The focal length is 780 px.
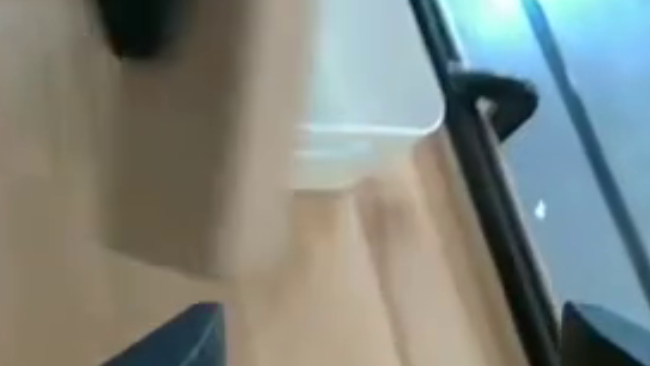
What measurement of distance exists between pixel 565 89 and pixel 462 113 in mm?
1760

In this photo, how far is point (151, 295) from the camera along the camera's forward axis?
39.6cm

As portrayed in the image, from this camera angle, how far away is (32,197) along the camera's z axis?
0.391 m

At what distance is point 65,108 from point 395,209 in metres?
0.211

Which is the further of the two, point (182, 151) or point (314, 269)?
point (314, 269)

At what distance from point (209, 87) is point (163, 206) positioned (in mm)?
26

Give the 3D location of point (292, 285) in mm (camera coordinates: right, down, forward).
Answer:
(-18, 58, 437)

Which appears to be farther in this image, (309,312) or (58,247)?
(309,312)

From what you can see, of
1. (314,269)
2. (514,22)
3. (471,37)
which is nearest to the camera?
(314,269)

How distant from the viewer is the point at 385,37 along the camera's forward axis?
487 millimetres

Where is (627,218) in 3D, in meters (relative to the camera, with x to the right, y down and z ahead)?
(0.811, 0.097, 2.066)

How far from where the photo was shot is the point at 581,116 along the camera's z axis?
218.4cm

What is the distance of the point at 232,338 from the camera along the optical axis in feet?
1.329

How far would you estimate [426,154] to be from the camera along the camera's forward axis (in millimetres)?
539

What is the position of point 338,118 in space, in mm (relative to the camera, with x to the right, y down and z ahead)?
(9, -42, 512)

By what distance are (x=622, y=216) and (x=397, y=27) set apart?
1.764 metres

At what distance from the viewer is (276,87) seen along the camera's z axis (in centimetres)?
14.4

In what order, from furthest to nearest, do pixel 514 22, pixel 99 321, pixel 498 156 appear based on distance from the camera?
pixel 514 22, pixel 498 156, pixel 99 321

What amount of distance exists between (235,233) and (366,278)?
1.064 feet

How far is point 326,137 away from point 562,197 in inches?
66.14

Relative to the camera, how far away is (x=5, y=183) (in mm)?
388

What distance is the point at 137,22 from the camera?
13.7 centimetres

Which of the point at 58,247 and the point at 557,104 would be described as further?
the point at 557,104
